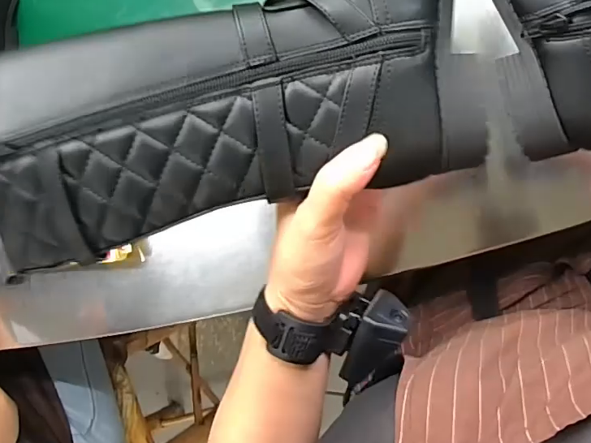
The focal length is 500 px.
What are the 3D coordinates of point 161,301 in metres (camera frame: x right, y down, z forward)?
(-0.133, 0.077, 0.464)

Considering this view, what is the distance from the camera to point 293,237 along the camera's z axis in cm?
27.0

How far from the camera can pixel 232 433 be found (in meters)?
0.342

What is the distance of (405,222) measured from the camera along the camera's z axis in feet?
1.527

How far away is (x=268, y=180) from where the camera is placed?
0.842 ft

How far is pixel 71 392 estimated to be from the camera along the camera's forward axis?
73.5 cm

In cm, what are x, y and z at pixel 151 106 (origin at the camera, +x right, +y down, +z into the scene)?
(-7.9, -5.7, 25.0)

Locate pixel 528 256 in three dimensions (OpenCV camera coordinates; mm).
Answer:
(199, 34, 396)

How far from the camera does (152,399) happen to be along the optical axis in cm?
134.1

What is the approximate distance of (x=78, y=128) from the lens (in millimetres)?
248

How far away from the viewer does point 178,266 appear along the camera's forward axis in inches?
17.82

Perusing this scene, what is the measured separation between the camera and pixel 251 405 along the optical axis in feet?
1.083
